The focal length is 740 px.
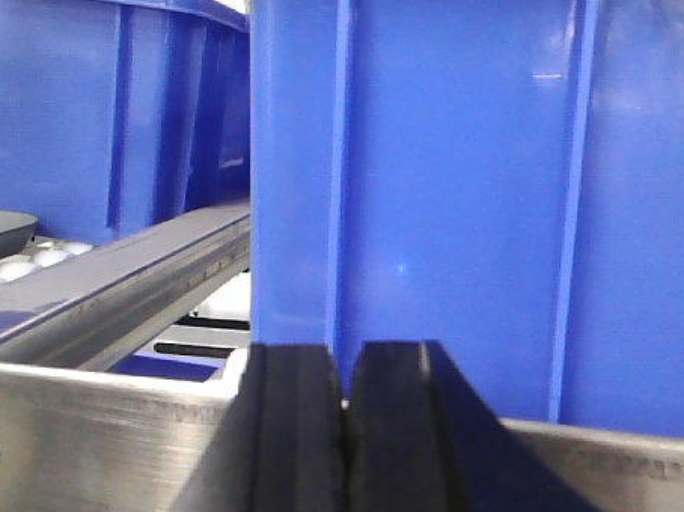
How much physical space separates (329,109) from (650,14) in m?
0.089

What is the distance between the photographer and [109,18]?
0.471m

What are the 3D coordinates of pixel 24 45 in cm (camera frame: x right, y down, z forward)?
(-20.7, -13.8, 48.1)

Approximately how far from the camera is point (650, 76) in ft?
0.648

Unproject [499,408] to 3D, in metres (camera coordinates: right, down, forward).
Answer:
(0.047, 0.046, 0.231)

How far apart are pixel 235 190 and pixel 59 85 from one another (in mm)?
183

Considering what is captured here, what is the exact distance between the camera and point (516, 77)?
8.05 inches

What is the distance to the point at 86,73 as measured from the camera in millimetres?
483

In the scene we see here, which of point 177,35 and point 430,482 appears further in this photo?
point 177,35

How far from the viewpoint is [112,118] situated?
48.7 cm

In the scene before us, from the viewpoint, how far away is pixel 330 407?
10.0 centimetres

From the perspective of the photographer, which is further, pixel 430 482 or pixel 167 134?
pixel 167 134

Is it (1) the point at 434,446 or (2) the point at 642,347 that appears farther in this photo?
(2) the point at 642,347

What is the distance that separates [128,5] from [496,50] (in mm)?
339

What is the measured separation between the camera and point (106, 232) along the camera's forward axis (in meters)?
0.512

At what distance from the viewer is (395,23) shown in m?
0.206

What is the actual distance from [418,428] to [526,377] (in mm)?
142

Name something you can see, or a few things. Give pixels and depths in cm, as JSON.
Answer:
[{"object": "blue bin", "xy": [529, 140], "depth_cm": 20.9}]
